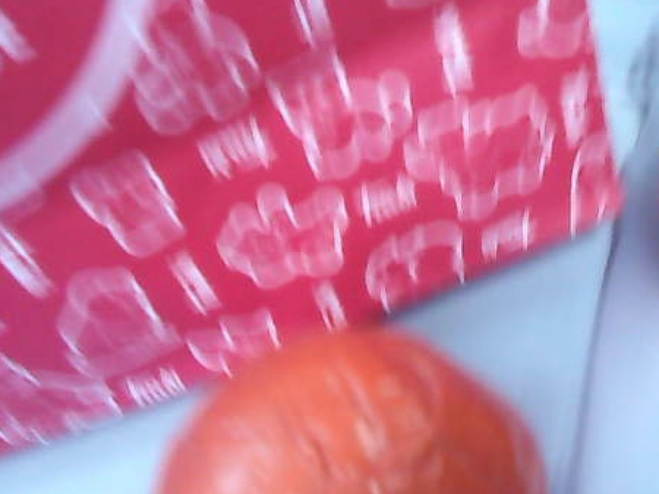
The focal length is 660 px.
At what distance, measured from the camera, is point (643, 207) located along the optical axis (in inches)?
7.39

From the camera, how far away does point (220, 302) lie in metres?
0.16

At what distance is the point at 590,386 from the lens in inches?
6.52

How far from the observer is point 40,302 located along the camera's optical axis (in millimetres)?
151

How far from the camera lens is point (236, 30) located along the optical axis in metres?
0.12

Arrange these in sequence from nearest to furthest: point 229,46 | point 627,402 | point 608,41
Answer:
1. point 229,46
2. point 627,402
3. point 608,41

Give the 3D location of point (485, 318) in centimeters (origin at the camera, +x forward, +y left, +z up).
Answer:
(18.4, -4.4, -2.0)

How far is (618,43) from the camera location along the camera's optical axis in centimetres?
22.2

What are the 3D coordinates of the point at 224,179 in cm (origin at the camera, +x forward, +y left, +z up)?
(13.7, 2.1, 1.3)

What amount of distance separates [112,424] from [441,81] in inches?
5.36

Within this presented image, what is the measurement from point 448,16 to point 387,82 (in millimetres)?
16

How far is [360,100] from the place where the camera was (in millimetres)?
130

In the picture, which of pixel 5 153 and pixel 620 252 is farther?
pixel 620 252

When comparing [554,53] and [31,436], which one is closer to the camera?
[554,53]

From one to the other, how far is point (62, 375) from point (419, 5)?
0.394ft

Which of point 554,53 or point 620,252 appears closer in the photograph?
point 554,53

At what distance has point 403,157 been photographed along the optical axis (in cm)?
14.1

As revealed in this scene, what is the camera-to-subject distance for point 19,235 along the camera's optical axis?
13.8 cm

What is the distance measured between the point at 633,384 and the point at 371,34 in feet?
0.36

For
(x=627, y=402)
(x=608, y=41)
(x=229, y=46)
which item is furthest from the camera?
(x=608, y=41)

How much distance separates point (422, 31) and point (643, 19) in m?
0.14

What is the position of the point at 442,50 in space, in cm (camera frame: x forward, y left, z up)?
(12.6, -2.1, 3.7)

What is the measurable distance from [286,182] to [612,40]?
145mm
